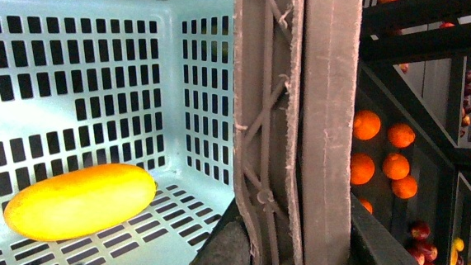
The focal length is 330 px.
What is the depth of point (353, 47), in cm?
7.3
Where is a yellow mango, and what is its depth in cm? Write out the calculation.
Position in the image: (76, 204)
Edges: (71, 172), (89, 233)
Span in the image = √((89 − 71)² + (233 − 172)²) = 64 px
Actual span ≈ 5.7 cm
Depth = focal length × actual span / span in the image = 330 × 5.7 / 64 = 29.4 cm
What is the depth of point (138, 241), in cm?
28.9
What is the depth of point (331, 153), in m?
0.07
